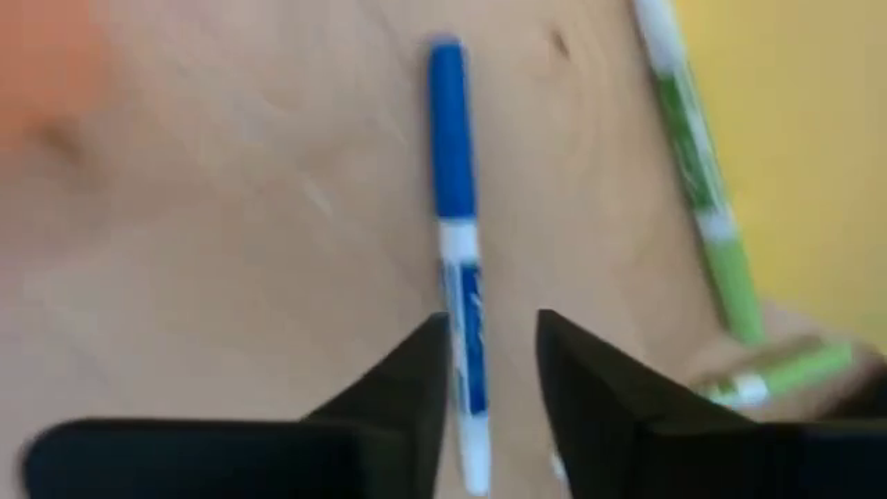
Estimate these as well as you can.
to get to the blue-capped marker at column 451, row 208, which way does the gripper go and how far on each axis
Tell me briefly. 0.9 cm left, 2.2 cm up and 3.0 cm forward from the fingertips.
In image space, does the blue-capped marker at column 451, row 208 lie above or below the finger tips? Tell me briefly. The blue-capped marker at column 451, row 208 appears above the finger tips in the photo.
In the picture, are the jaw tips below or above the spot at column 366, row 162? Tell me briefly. The jaw tips appear below the spot at column 366, row 162 in the picture.
